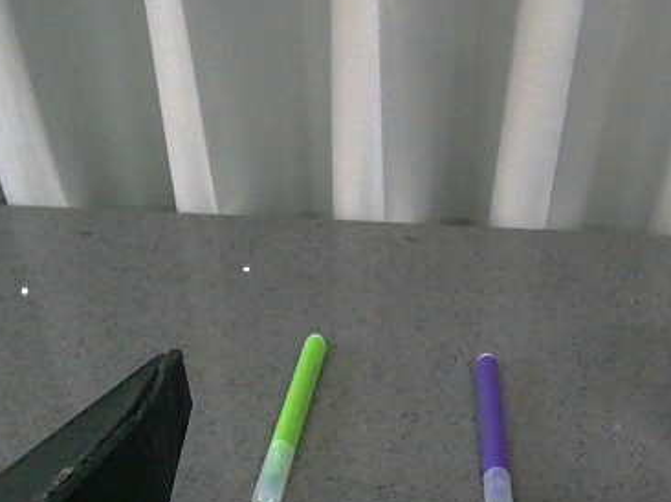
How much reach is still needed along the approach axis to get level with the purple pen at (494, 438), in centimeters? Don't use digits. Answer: Twenty-four centimetres.
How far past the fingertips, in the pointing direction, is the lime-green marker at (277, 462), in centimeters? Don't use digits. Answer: Twenty-one centimetres.
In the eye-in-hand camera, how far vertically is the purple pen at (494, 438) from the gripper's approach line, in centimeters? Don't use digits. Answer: Twenty-six centimetres down.
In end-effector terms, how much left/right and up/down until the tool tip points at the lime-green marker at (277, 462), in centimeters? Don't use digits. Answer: Eight centimetres left, twenty-five centimetres down.
